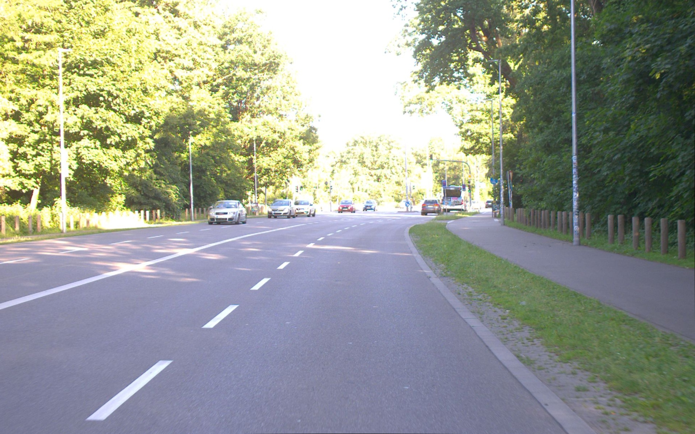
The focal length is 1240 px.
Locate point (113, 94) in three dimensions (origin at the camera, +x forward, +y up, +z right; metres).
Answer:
(60.20, 5.72, -11.26)

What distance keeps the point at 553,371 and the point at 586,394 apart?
1558 millimetres

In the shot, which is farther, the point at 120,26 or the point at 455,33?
the point at 455,33

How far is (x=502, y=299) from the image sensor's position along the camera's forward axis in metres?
19.2

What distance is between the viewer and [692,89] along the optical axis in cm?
2551

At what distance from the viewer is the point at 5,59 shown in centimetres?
5973

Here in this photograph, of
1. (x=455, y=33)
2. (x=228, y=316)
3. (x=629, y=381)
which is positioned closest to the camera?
(x=629, y=381)

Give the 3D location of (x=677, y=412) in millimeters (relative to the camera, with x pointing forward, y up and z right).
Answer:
(8917, -1427, 2387)

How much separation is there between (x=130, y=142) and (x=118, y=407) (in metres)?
53.4

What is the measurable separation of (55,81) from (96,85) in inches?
104

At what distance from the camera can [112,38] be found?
207 feet

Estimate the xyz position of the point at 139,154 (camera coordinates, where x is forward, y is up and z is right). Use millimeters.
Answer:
(64537, 2996, -10729)

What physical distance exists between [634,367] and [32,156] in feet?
179

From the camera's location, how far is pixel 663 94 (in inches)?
1078

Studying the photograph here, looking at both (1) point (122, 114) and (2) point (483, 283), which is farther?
(1) point (122, 114)

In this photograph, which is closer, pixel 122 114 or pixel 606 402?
pixel 606 402

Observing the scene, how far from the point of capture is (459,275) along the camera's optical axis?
25.9 metres

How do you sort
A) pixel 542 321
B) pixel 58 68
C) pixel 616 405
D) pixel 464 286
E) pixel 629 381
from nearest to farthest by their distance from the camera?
pixel 616 405 < pixel 629 381 < pixel 542 321 < pixel 464 286 < pixel 58 68

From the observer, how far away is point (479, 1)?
6474 centimetres

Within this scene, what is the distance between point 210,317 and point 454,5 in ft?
162

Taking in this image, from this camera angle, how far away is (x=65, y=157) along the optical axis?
202ft

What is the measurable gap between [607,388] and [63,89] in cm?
5506

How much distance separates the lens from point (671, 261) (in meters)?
27.5
